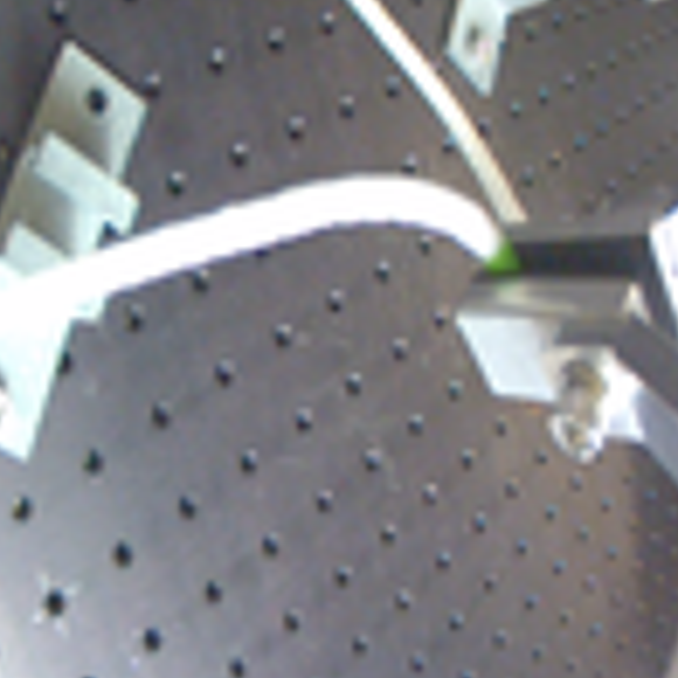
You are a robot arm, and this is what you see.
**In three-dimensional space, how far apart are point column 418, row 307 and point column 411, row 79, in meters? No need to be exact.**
That's roughly 0.07 m.

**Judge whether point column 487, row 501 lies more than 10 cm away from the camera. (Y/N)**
Y

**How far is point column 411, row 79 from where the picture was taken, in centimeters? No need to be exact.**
I'd estimate 29 cm.

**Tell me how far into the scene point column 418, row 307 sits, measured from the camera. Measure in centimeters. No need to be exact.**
Roughly 29 cm.

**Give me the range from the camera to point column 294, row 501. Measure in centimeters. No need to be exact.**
26 cm, roughly.

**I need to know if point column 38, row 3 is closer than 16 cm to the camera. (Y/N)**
N

